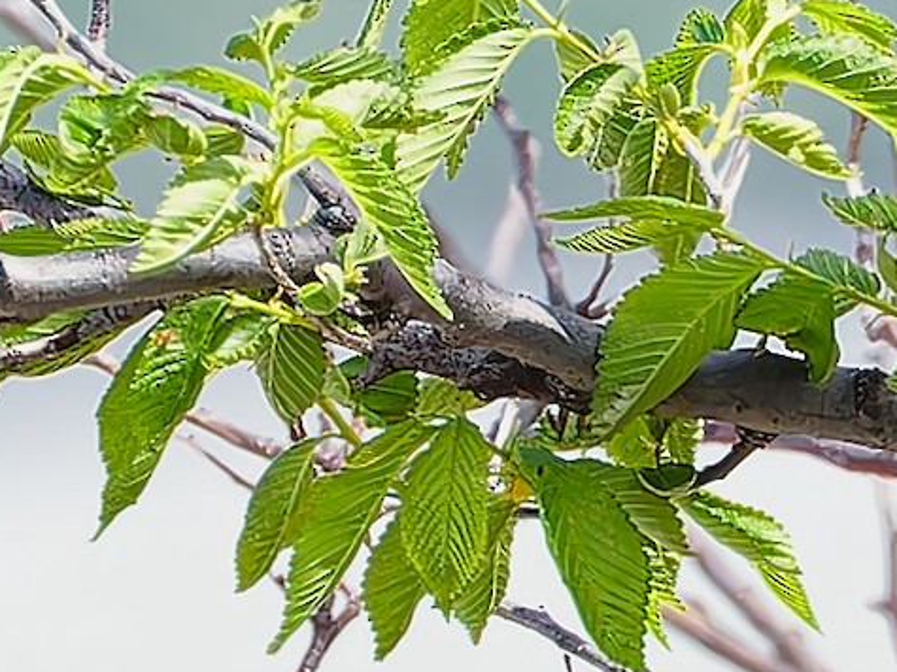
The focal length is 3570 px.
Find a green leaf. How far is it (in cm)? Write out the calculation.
Location: (152, 399)
Endpoints: (101, 525), (199, 299)
Span in pixels = √((199 - 101)² + (525 - 299)²) = 246 px
Actual span ≈ 4.6 cm
Depth = focal length · actual span / span in pixels = 3570 · 4.6 / 246 = 66.8 cm
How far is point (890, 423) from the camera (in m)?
0.673
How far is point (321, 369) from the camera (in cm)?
65.5
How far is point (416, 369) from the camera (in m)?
0.672
